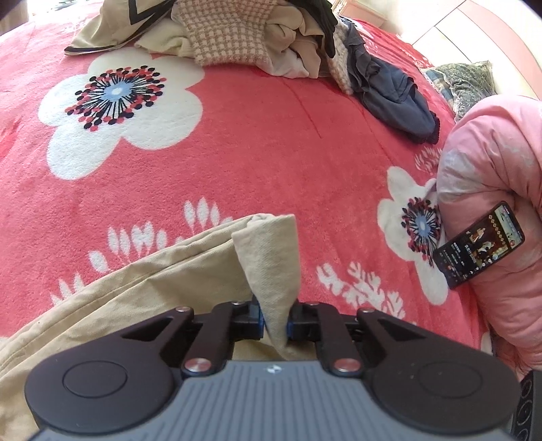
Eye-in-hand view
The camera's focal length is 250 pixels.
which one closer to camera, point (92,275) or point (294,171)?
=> point (92,275)
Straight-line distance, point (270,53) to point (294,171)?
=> approximately 0.226 m
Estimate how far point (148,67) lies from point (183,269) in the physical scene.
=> approximately 0.301 m
